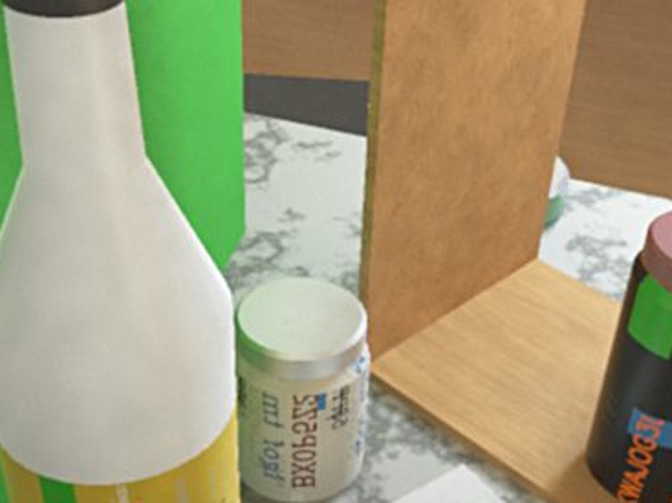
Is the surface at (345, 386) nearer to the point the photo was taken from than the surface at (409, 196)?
yes
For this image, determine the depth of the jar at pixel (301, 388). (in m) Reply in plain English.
0.458m, roughly.
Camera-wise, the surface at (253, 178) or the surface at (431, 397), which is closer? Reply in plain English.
Going with the surface at (431, 397).
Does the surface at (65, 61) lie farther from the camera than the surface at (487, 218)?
no
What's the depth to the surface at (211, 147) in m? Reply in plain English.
I'd estimate 0.599m.
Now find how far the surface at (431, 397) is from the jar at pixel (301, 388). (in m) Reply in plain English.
Roughly 0.121m.
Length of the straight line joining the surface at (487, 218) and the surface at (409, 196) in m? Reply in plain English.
Roughly 0.084m in a straight line.
